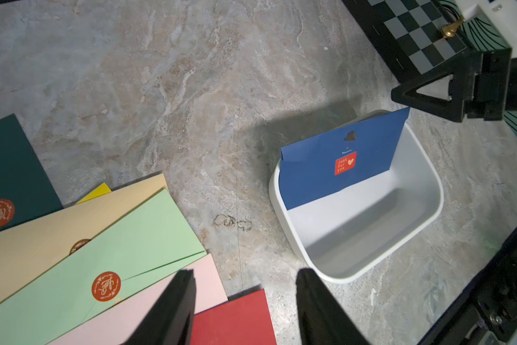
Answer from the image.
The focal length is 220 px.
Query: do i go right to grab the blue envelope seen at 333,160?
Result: Yes
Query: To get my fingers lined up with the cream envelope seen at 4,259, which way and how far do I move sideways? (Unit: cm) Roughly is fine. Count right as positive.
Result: -28
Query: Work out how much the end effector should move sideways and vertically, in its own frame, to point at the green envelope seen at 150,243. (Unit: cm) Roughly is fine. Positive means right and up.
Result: -12, -14
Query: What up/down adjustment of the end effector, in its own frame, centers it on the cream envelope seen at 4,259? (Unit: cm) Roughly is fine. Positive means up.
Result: -13
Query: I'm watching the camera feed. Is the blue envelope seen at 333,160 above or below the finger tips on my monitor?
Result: Above
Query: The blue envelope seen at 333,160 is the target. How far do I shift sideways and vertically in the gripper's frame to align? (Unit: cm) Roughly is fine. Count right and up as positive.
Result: 12, -6
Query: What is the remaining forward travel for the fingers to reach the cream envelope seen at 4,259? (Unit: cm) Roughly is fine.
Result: 11
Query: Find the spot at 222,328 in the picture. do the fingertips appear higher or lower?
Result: Higher
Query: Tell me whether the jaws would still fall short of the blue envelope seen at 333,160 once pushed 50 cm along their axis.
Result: No
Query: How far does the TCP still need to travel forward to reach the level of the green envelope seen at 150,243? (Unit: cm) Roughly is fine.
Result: 14
